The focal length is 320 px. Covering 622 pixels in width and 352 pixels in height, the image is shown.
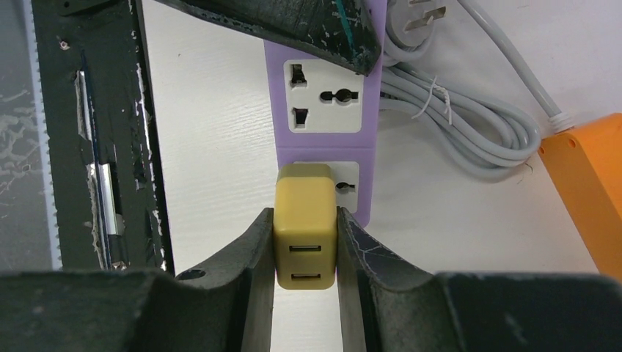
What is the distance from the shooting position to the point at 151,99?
30.5 centimetres

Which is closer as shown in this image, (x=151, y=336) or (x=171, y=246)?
(x=151, y=336)

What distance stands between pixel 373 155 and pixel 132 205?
25.5 cm

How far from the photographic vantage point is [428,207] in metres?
0.248

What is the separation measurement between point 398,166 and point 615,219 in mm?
133

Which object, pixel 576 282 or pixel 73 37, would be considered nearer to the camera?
pixel 576 282

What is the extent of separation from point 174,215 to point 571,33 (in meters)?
0.356

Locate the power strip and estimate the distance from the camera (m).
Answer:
[321, 95], 0.133 m

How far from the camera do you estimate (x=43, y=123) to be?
32.5 cm

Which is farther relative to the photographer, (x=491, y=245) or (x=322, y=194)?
(x=491, y=245)

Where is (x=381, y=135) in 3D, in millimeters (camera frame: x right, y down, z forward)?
(58, -34, 258)

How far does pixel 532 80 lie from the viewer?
227 millimetres

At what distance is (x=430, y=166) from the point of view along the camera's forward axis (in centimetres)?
24.9

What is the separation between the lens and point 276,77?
128 millimetres

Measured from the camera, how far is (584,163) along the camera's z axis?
18.9 cm

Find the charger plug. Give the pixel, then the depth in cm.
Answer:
(304, 221), 12.4 cm

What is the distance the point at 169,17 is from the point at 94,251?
23.8 centimetres

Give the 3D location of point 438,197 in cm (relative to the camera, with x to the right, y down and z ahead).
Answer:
(10.1, 1.6, 24.7)

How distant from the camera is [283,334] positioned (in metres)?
0.268
